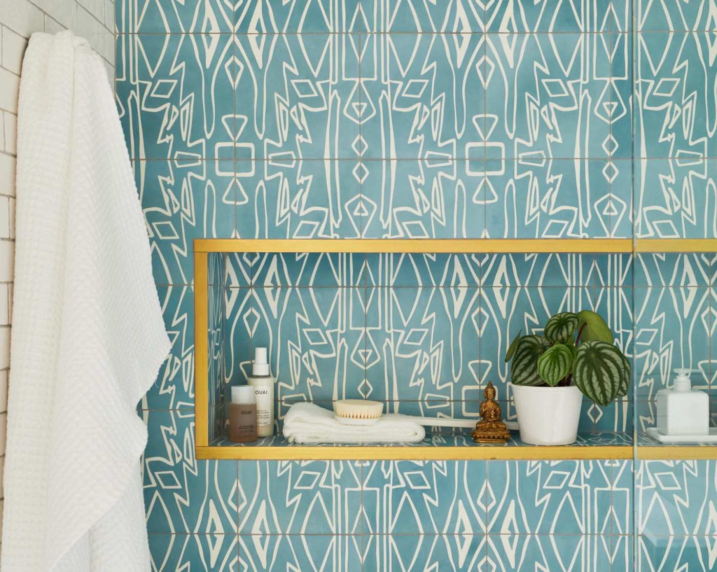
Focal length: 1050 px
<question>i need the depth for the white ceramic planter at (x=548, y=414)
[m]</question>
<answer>1.687 metres</answer>
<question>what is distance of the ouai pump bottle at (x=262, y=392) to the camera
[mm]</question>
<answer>1764 millimetres</answer>
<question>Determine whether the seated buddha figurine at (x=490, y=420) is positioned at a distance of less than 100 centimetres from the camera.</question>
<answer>nope</answer>
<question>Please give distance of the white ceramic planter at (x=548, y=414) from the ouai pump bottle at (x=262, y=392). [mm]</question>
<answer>473 millimetres</answer>
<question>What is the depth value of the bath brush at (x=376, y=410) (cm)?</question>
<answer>172.4 centimetres</answer>
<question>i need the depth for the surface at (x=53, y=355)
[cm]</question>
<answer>139.3 centimetres</answer>
